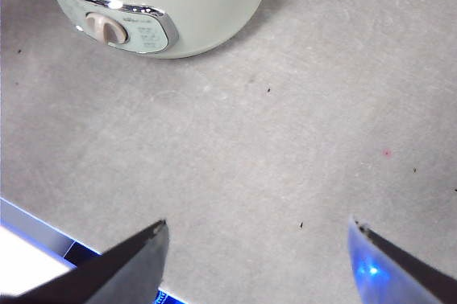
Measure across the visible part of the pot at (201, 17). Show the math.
Actual size ≈ 19.9 cm
Edge pixels: (64, 13), (254, 13)
Size in pixels = 254 − 64 = 190 px
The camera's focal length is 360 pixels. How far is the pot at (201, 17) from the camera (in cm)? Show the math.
Depth = focal length × actual size ÷ size in pixels = 360 × 19.9 ÷ 190 = 37.7 cm
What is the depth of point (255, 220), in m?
0.406
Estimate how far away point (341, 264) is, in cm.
39.9
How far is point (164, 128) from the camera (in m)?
0.424
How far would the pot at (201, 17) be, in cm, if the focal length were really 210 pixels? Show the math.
Depth = focal length × actual size ÷ size in pixels = 210 × 19.9 ÷ 190 = 22.0 cm
